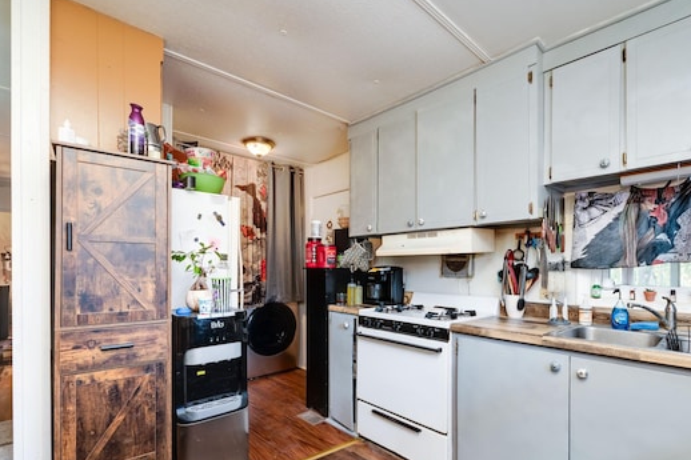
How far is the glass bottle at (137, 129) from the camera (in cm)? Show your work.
Edge pixels: (136, 103), (136, 154)
Actual size ≈ 24.2 cm
Size in pixels = 154 - 103 = 51 px
Focal length ≈ 340 px
Distance from the camera = focal length · actual size / size in pixels = 340 · 24.2 / 51 = 161.3 cm
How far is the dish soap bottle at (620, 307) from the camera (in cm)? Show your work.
Edge pixels: (620, 289), (620, 330)
Actual size ≈ 22.8 cm
Size in pixels = 330 - 289 = 41 px
Distance from the camera = focal length · actual size / size in pixels = 340 · 22.8 / 41 = 189.1 cm
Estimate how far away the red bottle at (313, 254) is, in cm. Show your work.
Edge pixels: (314, 237), (314, 268)
Actual size ≈ 29.8 cm
Size in pixels = 268 - 237 = 31 px
Distance from the camera = focal length · actual size / size in pixels = 340 · 29.8 / 31 = 326.8 cm
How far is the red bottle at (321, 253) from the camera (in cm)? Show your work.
Edge pixels: (320, 239), (320, 267)
Actual size ≈ 26.6 cm
Size in pixels = 267 - 239 = 28 px
Distance from the camera = focal length · actual size / size in pixels = 340 · 26.6 / 28 = 323.0 cm
